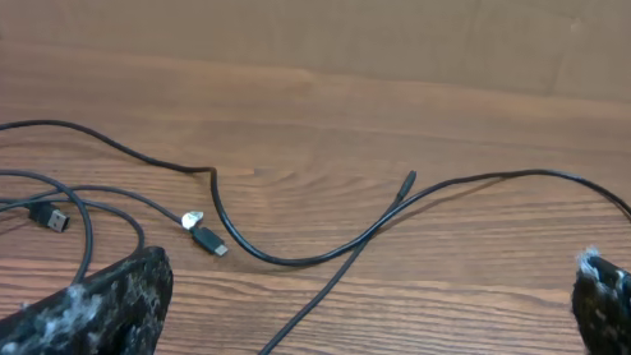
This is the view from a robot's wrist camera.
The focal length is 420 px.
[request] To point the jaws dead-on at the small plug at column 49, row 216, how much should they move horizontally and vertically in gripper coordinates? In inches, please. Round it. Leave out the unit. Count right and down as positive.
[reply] -10, 5
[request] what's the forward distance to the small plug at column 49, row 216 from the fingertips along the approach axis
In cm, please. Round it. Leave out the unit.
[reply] 17
